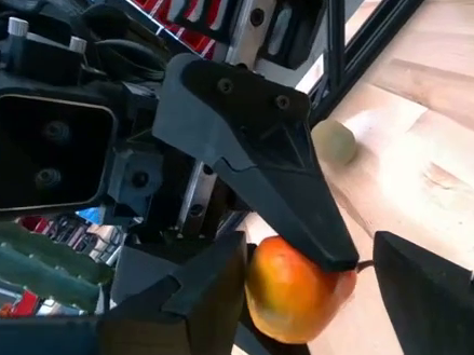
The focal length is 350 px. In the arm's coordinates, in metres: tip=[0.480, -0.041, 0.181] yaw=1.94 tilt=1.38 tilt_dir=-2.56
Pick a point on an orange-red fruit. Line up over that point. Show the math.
Orange-red fruit: at (297, 294)
Going straight down, the gripper lands at: (312, 249)
Error right in the image ≈ 0.000 m
Error up in the image ≈ -0.020 m
Image right, in the arm's axes = (cos(yaw), sin(yaw)) = (cos(1.94), sin(1.94)) = (-0.361, 0.933)
Image up, in the arm's axes = (-sin(yaw), cos(yaw)) = (-0.933, -0.361)
Move = error right · image right + error up · image up = 0.000 · (-0.361, 0.933) + (-0.020) · (-0.933, -0.361) = (0.019, 0.007) m
Goal = tip + move = (0.480, -0.041) + (0.019, 0.007) = (0.499, -0.034) m
Length of the move = √(0.019² + 0.007²) = 0.02025 m
Lined up before moving (within 0.02 m)? 0.02025 ≥ 0.02, so no
